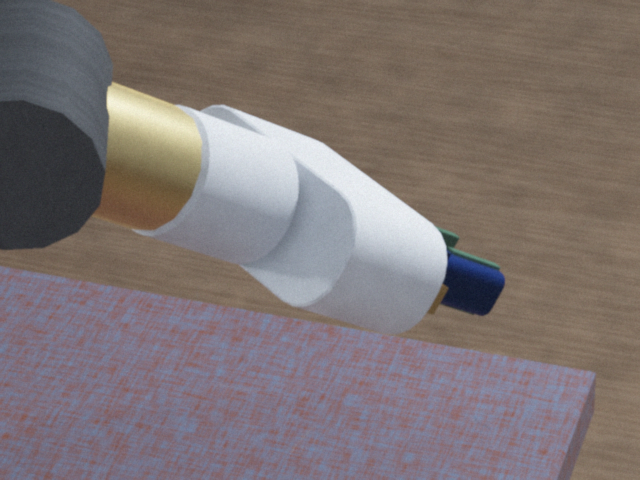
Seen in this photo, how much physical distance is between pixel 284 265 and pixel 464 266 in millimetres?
108

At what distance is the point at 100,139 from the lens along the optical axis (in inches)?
34.37

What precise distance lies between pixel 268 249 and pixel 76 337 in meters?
0.29

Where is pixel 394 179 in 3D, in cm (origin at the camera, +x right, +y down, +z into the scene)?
(7.4, -6.0, 241.5)

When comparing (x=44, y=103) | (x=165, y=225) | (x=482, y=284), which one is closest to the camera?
(x=44, y=103)

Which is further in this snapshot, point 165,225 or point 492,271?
point 492,271

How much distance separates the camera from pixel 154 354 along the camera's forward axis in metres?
1.23

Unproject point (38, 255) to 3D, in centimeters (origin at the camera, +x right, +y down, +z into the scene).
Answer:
(-26.9, 1.5, 233.3)

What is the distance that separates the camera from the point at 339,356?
1220mm

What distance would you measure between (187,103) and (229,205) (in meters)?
1.60

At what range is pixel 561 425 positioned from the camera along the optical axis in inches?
46.15

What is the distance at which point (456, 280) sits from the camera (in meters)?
1.04

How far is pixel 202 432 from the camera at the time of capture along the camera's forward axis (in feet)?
3.86

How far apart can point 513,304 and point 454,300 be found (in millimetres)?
1205

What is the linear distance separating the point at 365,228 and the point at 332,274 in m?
0.02

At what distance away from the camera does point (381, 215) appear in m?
0.96

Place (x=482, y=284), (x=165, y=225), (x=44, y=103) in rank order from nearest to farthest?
(x=44, y=103)
(x=165, y=225)
(x=482, y=284)

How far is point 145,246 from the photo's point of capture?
233.9 centimetres

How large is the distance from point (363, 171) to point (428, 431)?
4.153ft

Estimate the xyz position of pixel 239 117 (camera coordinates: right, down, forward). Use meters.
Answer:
(-0.033, -0.050, 1.005)

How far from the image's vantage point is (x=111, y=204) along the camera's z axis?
0.91 m

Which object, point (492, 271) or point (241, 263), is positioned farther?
point (492, 271)
